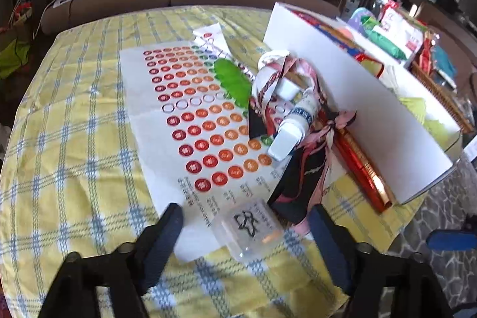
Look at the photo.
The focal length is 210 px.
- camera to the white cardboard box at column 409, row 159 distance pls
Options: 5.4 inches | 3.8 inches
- 5.4 inches
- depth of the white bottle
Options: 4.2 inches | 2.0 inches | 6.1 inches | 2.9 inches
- 6.1 inches
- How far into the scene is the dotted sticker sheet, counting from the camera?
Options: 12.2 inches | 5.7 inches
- 5.7 inches
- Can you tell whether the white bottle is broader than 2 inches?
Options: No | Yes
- No
